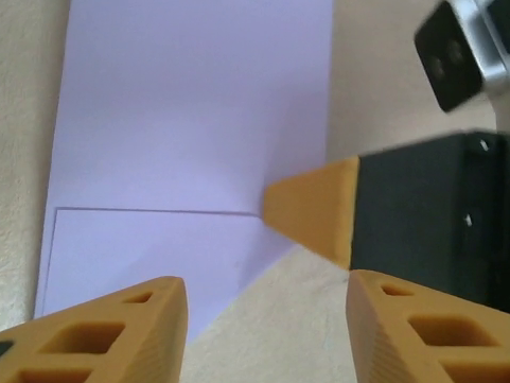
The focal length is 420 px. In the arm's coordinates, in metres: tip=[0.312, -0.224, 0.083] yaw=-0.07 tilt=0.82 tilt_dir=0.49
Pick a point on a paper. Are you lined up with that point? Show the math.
Paper: at (194, 94)
Spot straight below the gripper: (131, 227)
Gap right in the image ≈ 0.026 m
Gap up in the image ≈ 0.047 m
Image right, in the arm's axes = (cos(yaw), sin(yaw)) = (cos(-0.07), sin(-0.07)) = (0.998, -0.070)
Image up, in the arm's axes = (-sin(yaw), cos(yaw)) = (0.070, 0.998)
Move = gap right × image right + gap up × image up = 0.026 × (0.998, -0.070) + 0.047 × (0.070, 0.998) = (0.029, 0.045) m
Goal = tip + move = (0.312, -0.224) + (0.029, 0.045) = (0.341, -0.179) m
Length of the move = √(0.029² + 0.045²) = 0.054 m
Lined up (within 0.02 m)? 0.054 ≥ 0.02, so no
